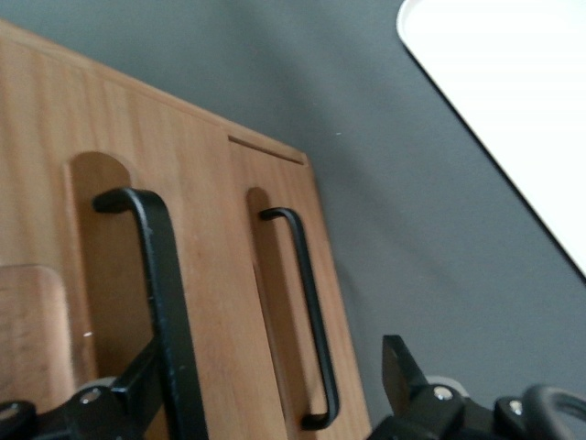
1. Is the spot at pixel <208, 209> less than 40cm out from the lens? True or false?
true
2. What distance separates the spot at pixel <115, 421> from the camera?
8.3cm from the camera.
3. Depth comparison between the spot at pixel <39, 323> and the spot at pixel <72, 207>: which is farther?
The spot at pixel <72, 207>, I'd say.
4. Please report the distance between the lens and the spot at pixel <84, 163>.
That's 16.5cm.
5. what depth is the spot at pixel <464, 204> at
Somewhere near 32.9cm.
